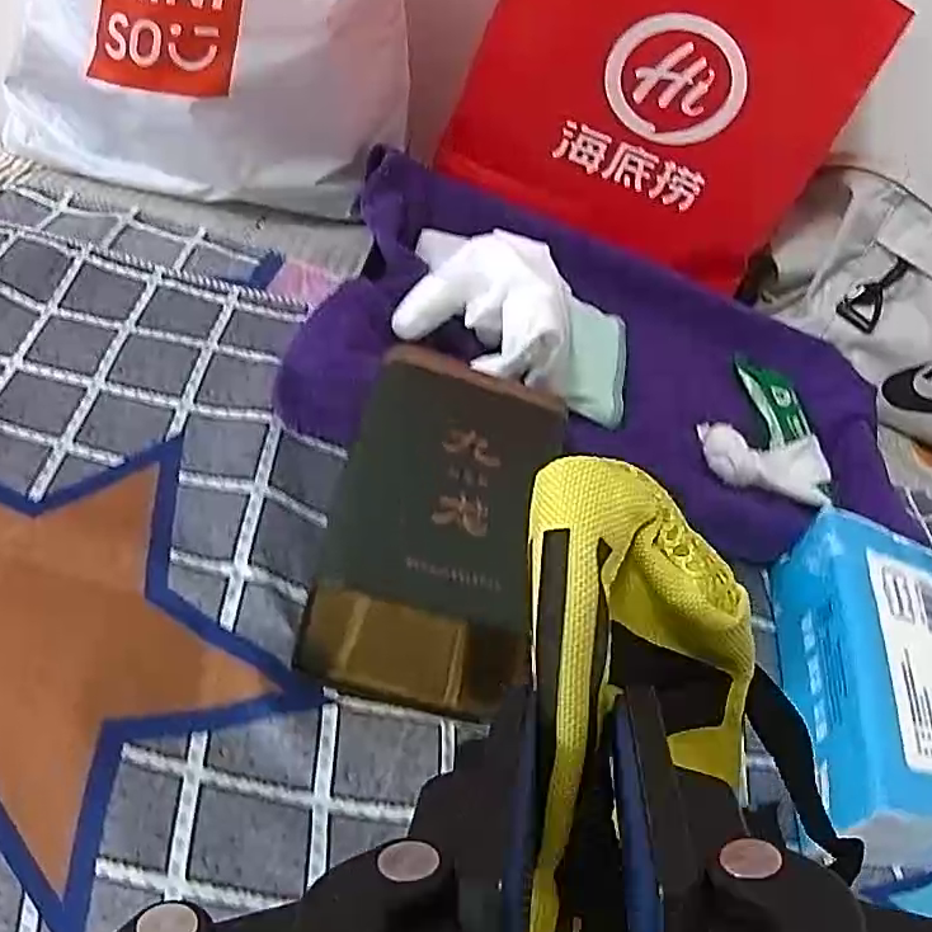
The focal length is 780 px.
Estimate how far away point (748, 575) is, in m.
0.395
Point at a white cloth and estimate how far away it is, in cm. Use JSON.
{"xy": [495, 279], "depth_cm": 35.6}
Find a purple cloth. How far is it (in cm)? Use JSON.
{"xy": [686, 337], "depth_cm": 51.4}
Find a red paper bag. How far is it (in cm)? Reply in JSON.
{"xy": [672, 61], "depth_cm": 40.1}
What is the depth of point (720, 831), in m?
0.086
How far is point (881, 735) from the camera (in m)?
0.283
